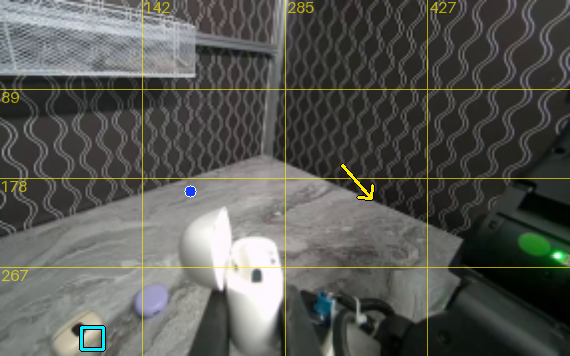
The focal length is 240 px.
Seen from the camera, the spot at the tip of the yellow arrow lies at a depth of 86.5 centimetres.
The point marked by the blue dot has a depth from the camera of 69.0 centimetres.
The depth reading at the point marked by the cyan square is 31.1 centimetres.
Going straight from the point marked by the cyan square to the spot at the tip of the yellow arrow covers 79.3 centimetres.
